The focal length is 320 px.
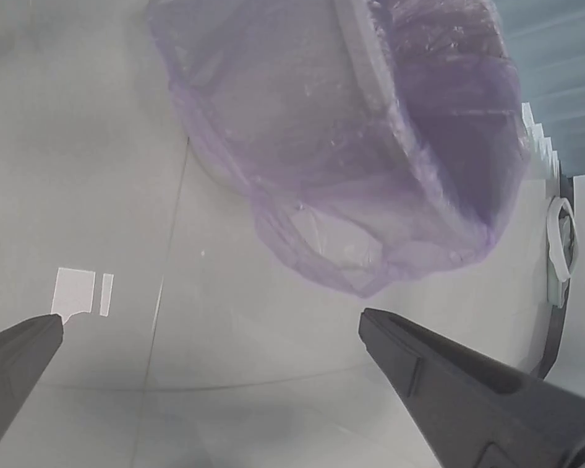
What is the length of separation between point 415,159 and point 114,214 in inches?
10.88

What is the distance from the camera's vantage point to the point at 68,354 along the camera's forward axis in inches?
10.81

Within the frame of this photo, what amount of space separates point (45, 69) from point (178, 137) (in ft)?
0.53

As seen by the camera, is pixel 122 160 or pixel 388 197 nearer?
pixel 388 197

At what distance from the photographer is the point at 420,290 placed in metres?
0.61

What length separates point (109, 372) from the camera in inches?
11.81

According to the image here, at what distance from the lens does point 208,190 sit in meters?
0.35

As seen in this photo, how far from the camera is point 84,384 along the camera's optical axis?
28.4 cm

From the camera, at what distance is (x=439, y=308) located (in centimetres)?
65.6

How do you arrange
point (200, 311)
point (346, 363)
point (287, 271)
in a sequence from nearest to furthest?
point (200, 311) → point (287, 271) → point (346, 363)

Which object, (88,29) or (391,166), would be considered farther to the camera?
(88,29)

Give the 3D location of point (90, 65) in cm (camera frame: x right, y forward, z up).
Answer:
(-19.4, 24.1, 16.1)

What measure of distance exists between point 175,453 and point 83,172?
0.35 meters

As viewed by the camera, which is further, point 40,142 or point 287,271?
point 287,271

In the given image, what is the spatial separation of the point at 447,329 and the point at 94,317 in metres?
0.67

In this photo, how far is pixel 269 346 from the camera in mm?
415

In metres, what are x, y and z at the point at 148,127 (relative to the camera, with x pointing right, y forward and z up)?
(-0.151, 0.304, 0.111)

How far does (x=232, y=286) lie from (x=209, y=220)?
0.08 m

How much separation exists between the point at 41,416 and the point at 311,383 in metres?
0.34

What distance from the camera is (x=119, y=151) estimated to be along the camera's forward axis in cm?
28.9

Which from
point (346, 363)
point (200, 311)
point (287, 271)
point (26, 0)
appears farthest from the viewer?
point (346, 363)

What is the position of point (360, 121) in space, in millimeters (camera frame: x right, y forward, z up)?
(40, 175, 61)

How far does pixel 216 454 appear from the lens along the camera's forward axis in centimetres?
37.9
